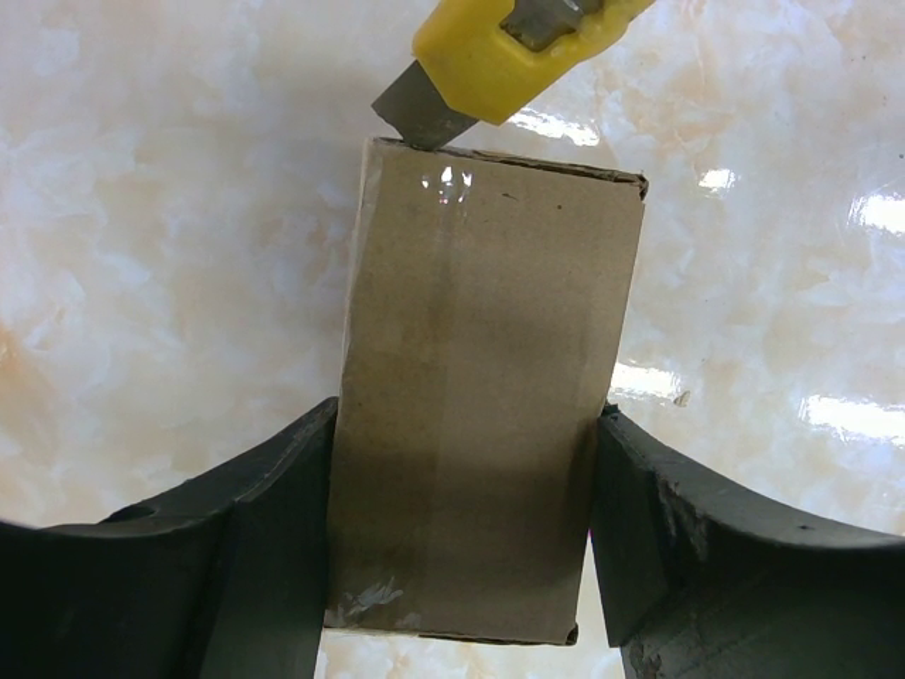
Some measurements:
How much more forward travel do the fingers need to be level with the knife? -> Roughly 0.007 m ahead of the tips.
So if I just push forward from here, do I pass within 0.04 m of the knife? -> No
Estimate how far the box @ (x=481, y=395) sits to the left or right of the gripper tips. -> 0.004 m to the right or so.
